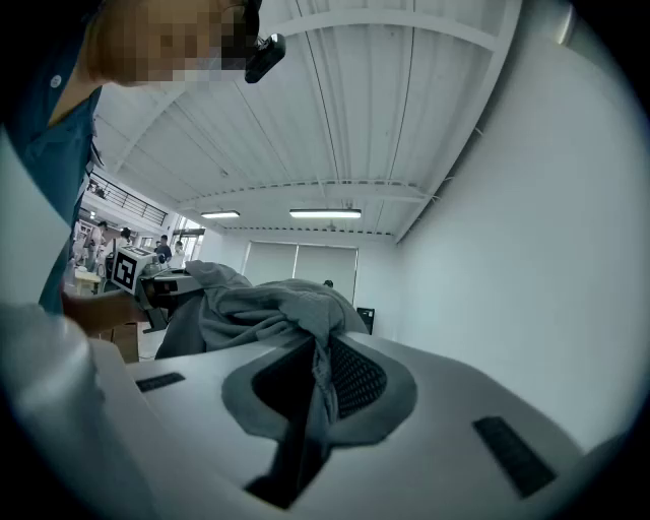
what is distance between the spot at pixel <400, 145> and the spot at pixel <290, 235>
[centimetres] 348.3
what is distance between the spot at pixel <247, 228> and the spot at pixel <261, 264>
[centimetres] 128.8
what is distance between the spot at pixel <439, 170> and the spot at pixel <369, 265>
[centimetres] 263.4
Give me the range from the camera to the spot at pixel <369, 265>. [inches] 145.5
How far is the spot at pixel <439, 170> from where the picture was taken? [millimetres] 1363
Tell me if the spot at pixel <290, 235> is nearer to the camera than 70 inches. No
